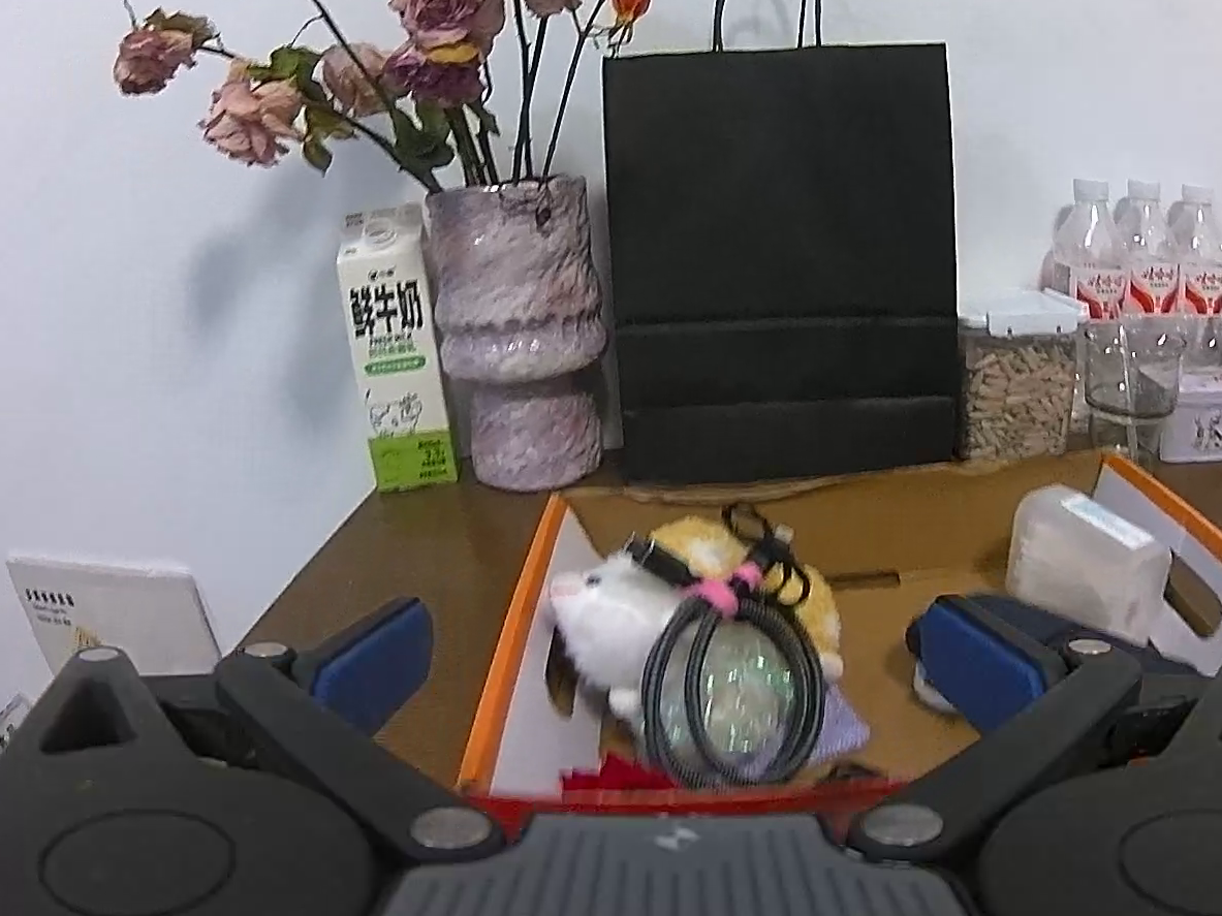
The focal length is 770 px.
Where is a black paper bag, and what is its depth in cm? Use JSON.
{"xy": [778, 258], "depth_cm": 55.0}
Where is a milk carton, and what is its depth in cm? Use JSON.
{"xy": [396, 351], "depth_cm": 59.8}
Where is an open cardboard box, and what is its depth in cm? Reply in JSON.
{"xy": [520, 630], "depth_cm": 29.8}
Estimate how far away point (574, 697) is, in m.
0.318
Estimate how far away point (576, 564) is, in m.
0.396
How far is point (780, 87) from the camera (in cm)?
51.7
